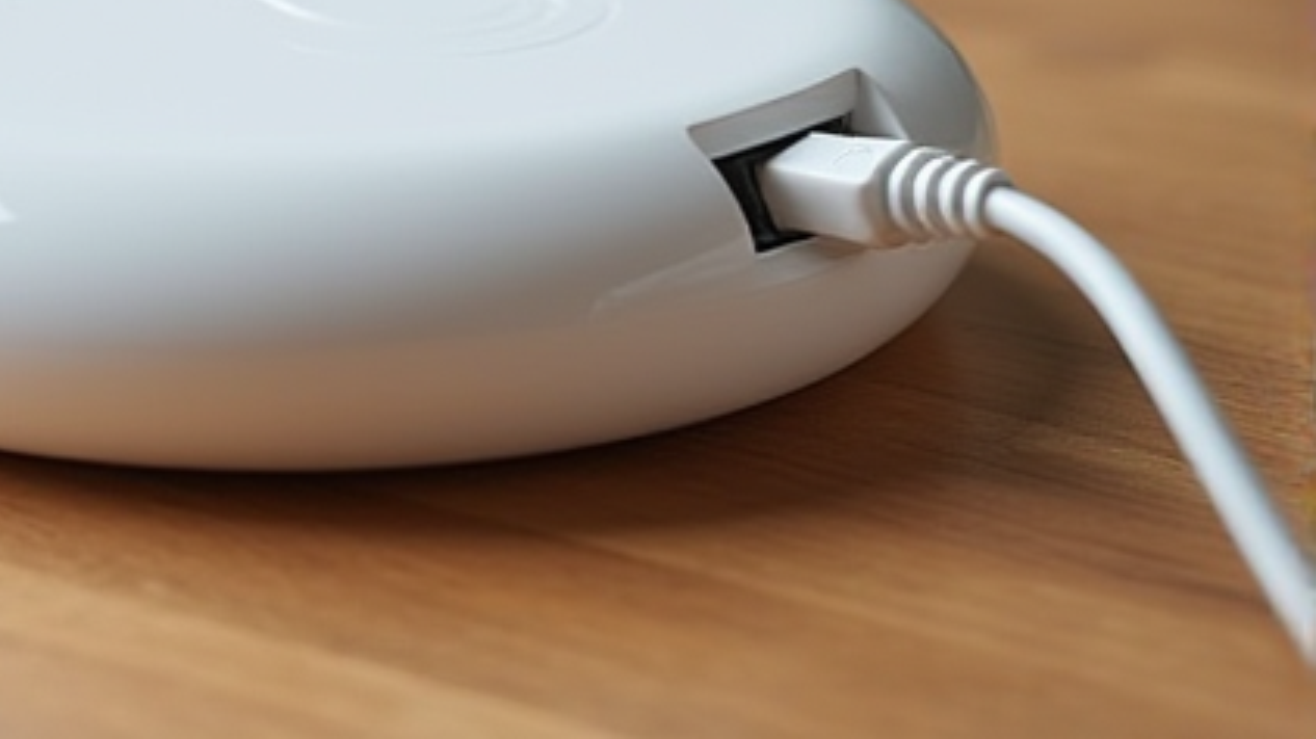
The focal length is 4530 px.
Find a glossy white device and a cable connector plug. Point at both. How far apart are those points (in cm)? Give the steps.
Glossy white device: pixel (260, 154), depth: about 34.3 cm
Cable connector plug: pixel (877, 191), depth: about 34.6 cm
Difference in the image plane: about 4.7 cm
Depth difference = 34.6 - 34.3 = 0.3 cm
Total distance = sqrt(difference in the image plane^2 + depth difference^2) = sqrt(4.7^2 + 0.3^2) = 4.7 cm
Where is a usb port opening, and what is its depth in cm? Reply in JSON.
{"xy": [753, 188], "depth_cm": 35.2}
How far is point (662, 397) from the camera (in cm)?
34.5
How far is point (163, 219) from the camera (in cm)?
33.9
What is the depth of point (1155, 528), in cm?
34.0
